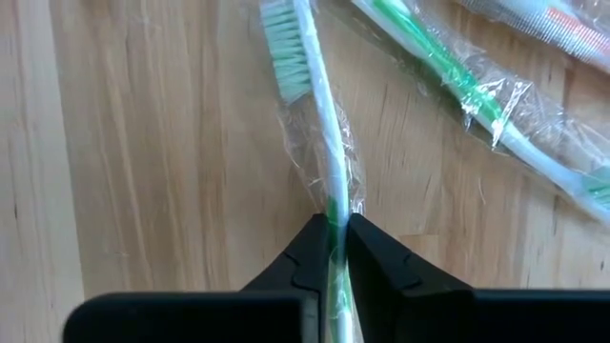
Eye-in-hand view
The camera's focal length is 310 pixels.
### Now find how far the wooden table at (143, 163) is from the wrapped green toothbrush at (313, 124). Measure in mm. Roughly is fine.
60mm.

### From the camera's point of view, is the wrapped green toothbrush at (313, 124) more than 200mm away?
Nope.

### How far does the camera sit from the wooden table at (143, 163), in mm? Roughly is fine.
106mm.

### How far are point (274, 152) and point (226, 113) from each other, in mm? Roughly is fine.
21mm.

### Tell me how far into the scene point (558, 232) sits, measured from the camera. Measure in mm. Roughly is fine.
116mm.

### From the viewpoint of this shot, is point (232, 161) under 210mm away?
Yep.

